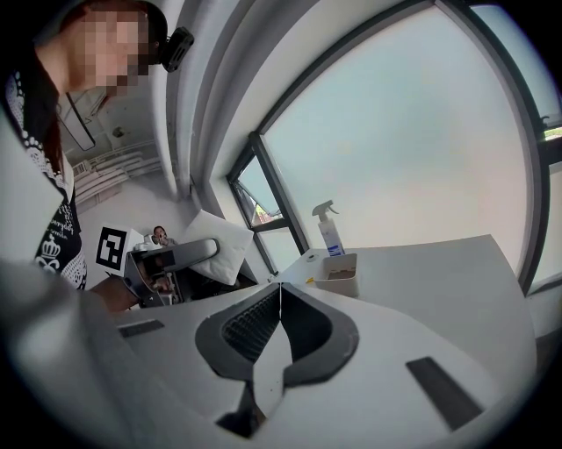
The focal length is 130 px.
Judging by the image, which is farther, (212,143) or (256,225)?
(256,225)

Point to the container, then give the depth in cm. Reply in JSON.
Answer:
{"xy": [338, 274], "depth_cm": 42.6}

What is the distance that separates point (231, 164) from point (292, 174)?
883mm

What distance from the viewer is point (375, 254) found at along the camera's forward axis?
16.92 inches

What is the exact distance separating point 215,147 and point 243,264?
5.522 feet

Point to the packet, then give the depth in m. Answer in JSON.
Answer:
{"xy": [232, 255], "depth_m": 0.177}

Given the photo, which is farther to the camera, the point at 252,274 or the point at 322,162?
the point at 252,274

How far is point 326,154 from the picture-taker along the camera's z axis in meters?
0.80

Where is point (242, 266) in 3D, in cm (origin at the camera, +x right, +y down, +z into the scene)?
(-66.0, 77.2, 215.2)

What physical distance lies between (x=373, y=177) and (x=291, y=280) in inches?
27.66

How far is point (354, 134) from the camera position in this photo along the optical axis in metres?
0.62

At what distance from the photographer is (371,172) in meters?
0.65

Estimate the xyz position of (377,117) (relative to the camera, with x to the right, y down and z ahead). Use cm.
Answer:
(49.6, -53.6, 49.3)

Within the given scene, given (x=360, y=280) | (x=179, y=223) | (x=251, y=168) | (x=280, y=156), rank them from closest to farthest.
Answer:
(x=360, y=280) → (x=280, y=156) → (x=251, y=168) → (x=179, y=223)

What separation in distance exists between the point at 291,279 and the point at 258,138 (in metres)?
1.17

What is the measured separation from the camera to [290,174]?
1.11 metres

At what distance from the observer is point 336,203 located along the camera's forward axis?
89.7 cm

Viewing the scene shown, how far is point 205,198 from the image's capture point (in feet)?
7.24

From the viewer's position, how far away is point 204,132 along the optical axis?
103.4 centimetres
